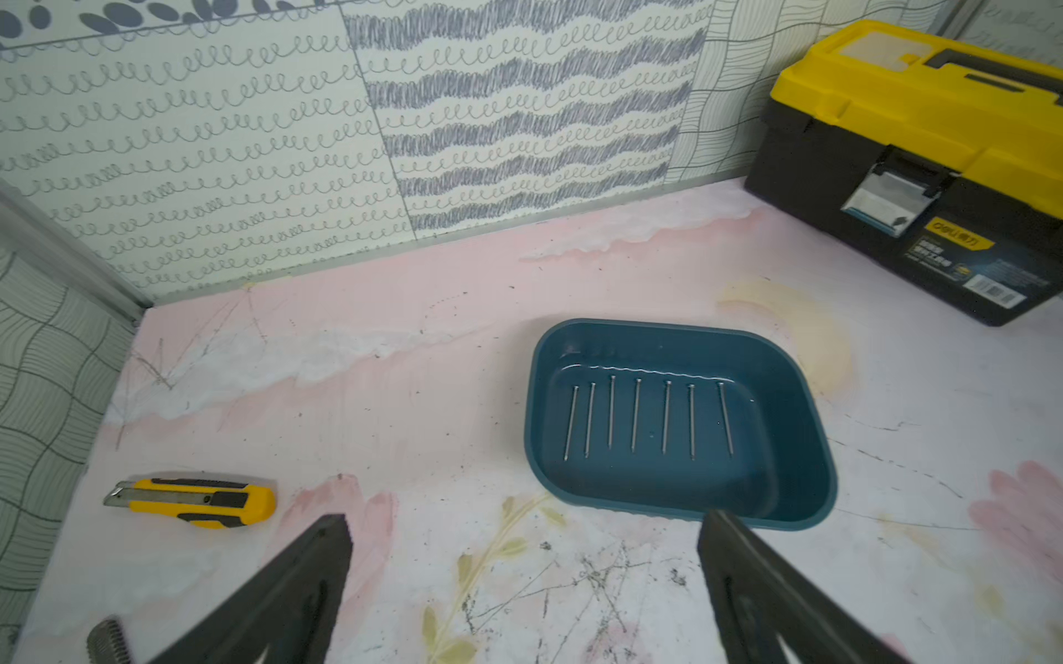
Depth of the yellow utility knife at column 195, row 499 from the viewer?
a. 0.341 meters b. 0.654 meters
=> a
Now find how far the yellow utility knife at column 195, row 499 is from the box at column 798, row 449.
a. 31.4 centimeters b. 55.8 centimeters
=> b
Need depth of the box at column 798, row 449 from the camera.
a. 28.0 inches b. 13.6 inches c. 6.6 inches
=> b
